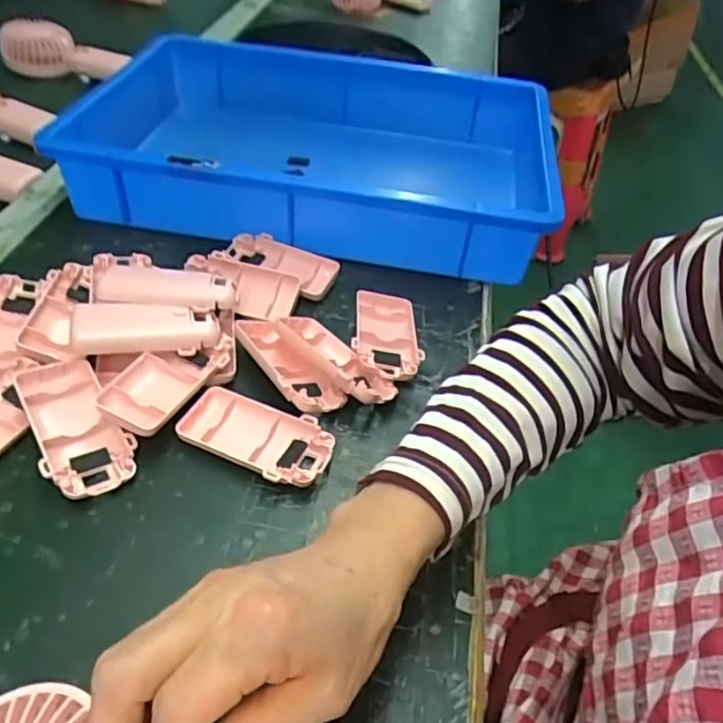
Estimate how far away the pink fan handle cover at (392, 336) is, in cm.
47.3
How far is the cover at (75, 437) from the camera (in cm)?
38.2
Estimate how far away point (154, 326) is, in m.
0.407
